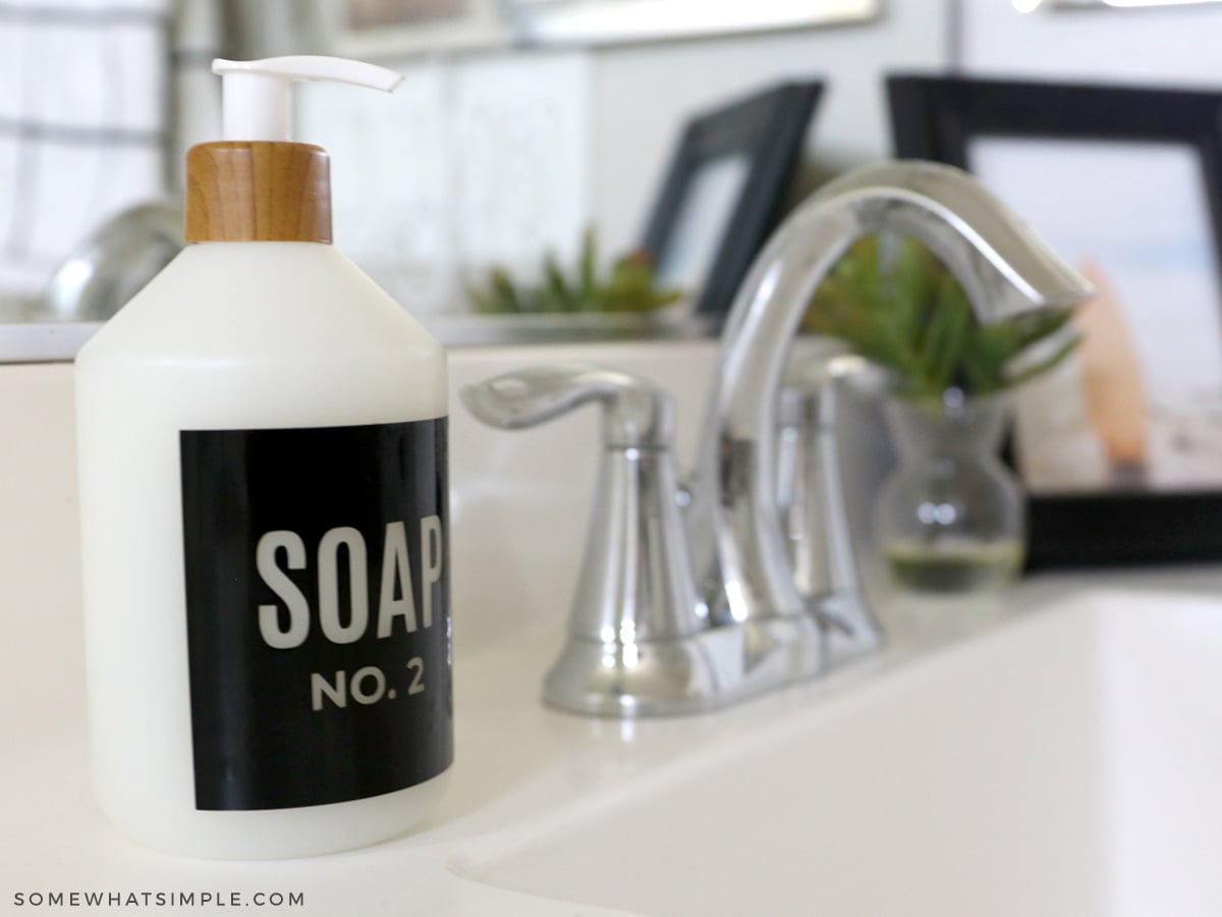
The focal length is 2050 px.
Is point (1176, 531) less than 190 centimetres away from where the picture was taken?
yep
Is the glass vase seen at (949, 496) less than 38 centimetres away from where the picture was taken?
nope
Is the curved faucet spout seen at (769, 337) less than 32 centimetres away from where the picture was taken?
nope
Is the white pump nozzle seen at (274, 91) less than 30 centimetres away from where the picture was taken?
nope
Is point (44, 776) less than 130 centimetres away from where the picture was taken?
yep
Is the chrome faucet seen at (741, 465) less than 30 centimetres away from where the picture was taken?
nope
